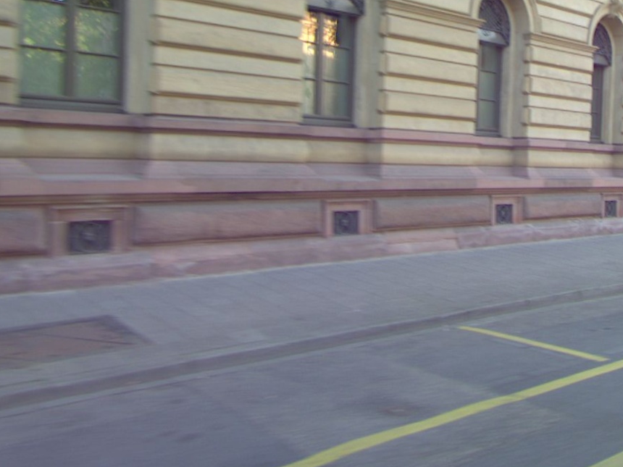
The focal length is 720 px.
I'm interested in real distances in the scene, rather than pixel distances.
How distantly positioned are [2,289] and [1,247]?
1.26 feet

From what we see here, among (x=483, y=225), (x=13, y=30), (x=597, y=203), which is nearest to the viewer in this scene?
(x=13, y=30)

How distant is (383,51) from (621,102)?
22.7ft

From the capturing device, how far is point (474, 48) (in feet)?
36.8

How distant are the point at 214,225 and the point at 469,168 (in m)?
4.58

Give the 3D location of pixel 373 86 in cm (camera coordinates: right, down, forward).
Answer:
(92, -208, 1045)

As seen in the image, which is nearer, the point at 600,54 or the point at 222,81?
the point at 222,81

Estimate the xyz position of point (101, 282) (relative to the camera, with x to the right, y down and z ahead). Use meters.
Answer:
(-2.14, 0.47, 7.84)

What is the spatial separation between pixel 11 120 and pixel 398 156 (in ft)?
16.9

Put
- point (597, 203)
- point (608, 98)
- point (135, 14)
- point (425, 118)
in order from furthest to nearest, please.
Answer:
point (608, 98)
point (597, 203)
point (425, 118)
point (135, 14)

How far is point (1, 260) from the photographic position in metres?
7.37

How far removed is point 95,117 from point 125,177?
0.79 metres

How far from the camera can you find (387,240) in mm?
10183

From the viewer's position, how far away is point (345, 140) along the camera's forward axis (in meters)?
10.3

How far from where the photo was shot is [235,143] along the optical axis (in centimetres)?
881

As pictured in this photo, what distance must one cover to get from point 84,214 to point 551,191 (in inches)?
324

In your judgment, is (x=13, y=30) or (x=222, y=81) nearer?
(x=13, y=30)

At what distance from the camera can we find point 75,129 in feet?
26.5

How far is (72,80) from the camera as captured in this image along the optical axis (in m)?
8.29

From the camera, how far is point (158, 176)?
8097 millimetres

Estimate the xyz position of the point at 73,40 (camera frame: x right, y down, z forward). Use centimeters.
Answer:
(-261, -208, 823)

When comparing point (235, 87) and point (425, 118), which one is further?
point (425, 118)

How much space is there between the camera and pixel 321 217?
9494mm
